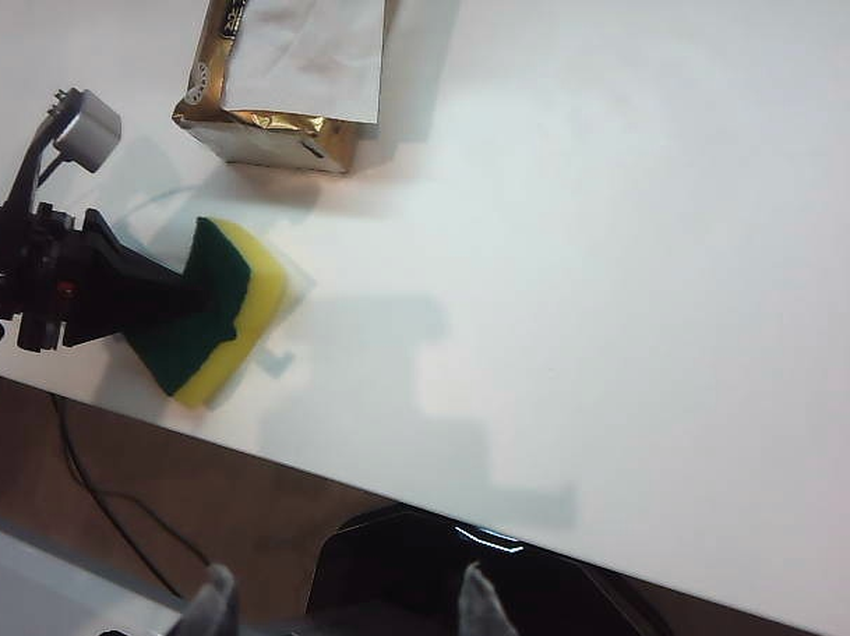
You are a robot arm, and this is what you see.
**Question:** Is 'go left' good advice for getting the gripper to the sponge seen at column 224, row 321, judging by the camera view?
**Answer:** yes

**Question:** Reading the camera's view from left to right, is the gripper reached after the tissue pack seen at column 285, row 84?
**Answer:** yes

